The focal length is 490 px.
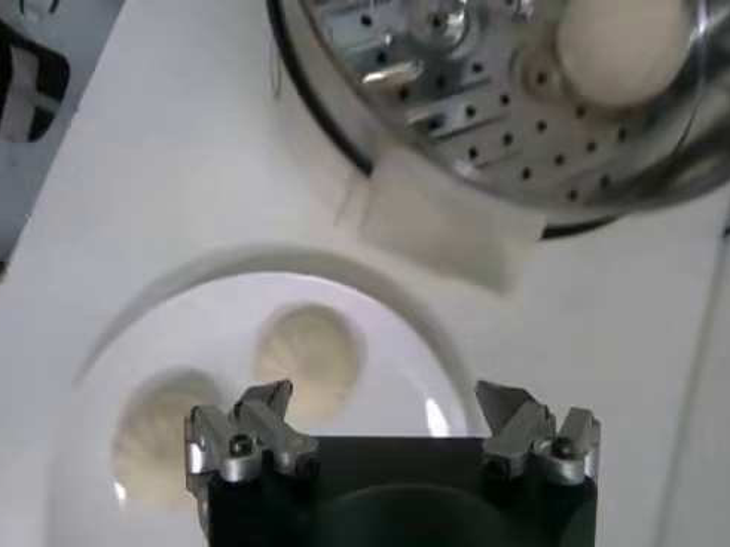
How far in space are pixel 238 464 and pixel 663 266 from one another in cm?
43.4

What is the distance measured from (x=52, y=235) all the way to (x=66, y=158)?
6.0 centimetres

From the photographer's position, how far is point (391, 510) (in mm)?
130

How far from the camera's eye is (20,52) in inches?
31.18

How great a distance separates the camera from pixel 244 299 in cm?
36.1

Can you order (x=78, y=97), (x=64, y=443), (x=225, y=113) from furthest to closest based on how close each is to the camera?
1. (x=78, y=97)
2. (x=225, y=113)
3. (x=64, y=443)

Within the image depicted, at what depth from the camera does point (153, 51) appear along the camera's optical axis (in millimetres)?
387

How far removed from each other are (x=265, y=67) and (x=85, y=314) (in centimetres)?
24.0

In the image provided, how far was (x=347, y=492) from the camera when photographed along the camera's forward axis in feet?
0.455

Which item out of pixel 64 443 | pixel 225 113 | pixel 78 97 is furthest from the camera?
pixel 78 97

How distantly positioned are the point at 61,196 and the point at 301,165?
0.183 metres

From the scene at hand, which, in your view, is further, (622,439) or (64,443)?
(622,439)

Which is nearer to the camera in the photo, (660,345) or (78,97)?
(660,345)

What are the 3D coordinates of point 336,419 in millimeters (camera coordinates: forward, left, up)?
(377, 22, -114)

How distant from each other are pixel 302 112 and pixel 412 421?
266mm

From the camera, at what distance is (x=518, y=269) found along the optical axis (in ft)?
1.371

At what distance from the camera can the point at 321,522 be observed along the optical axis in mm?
126

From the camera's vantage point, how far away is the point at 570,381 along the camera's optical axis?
415 mm

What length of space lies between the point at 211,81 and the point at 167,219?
11.8 cm

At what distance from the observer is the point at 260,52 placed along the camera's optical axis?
40.1cm

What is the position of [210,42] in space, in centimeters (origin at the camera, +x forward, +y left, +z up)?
(39.5, 12.6, 18.8)

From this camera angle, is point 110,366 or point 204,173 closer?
point 110,366

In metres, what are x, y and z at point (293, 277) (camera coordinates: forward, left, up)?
(0.363, 0.053, -0.003)
